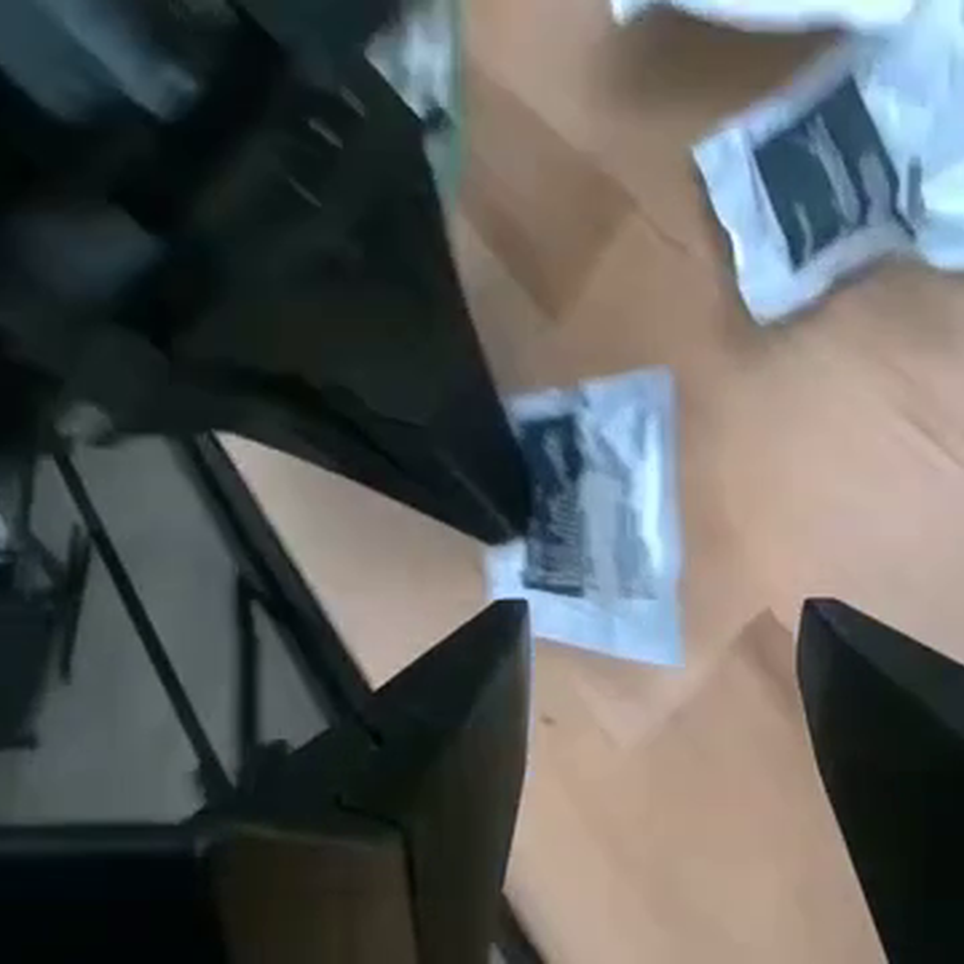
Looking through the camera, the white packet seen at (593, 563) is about 17 cm away.
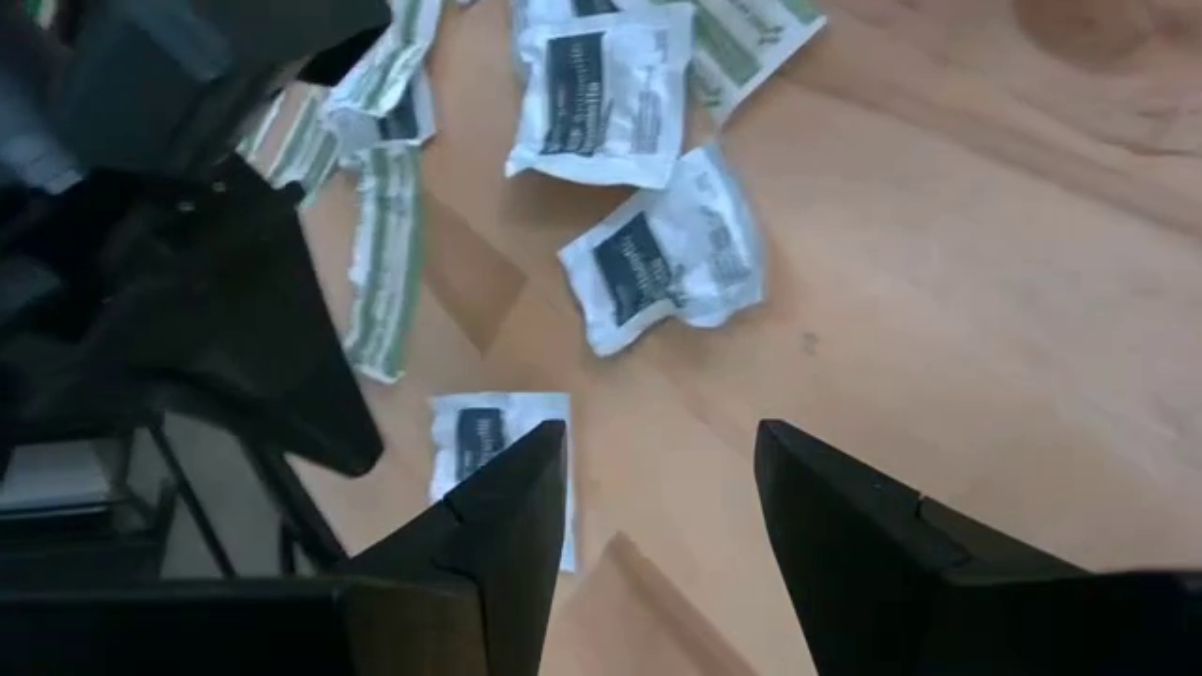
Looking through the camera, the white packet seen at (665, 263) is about 16 cm away.
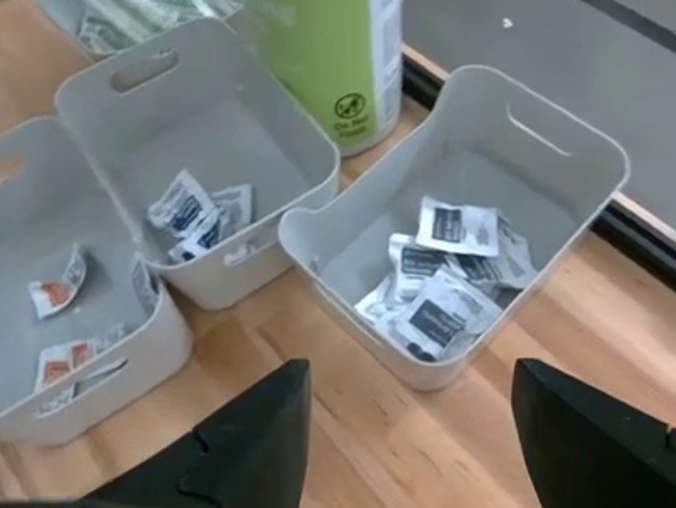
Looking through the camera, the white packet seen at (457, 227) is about 39 cm away.
